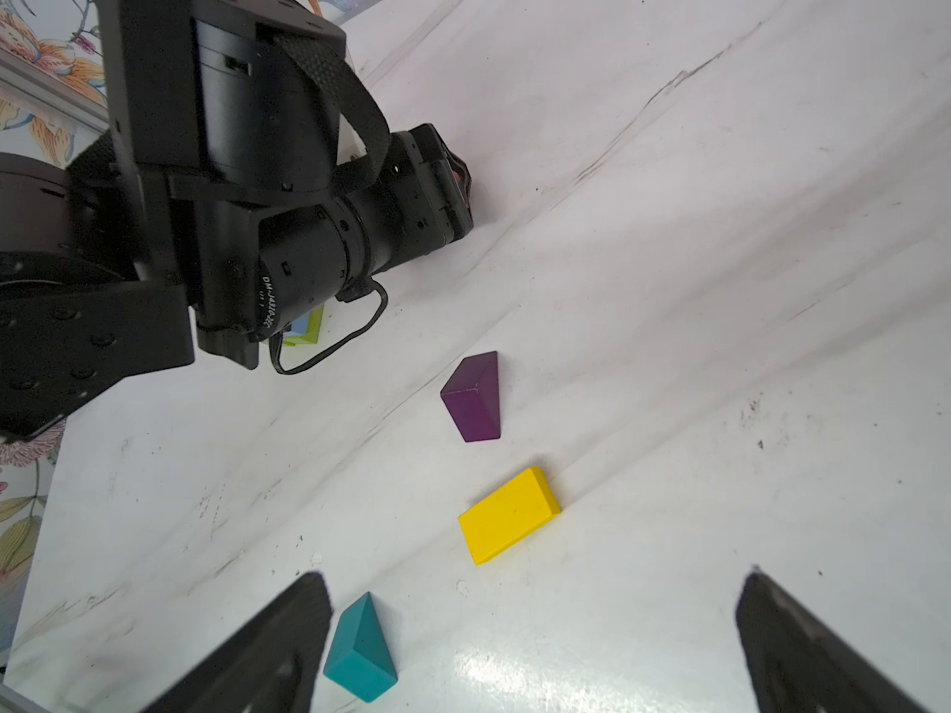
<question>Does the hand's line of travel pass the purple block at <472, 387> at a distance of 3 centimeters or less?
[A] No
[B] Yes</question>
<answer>A</answer>
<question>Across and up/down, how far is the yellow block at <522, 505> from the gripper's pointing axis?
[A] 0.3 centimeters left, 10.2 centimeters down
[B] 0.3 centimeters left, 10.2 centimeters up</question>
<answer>A</answer>
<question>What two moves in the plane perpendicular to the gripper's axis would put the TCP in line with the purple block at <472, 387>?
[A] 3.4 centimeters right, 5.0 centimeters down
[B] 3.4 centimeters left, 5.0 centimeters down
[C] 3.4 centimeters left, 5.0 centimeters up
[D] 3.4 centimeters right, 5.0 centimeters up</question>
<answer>B</answer>
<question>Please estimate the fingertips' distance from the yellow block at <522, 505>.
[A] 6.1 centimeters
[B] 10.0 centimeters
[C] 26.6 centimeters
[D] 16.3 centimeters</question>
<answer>D</answer>
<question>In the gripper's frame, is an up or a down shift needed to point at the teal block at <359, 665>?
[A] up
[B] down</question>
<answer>B</answer>
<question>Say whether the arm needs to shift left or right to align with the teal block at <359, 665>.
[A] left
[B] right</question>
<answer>A</answer>
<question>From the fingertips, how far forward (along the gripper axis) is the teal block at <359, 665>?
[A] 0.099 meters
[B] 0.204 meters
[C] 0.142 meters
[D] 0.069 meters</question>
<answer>A</answer>
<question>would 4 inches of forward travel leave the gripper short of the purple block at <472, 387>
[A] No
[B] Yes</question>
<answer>B</answer>
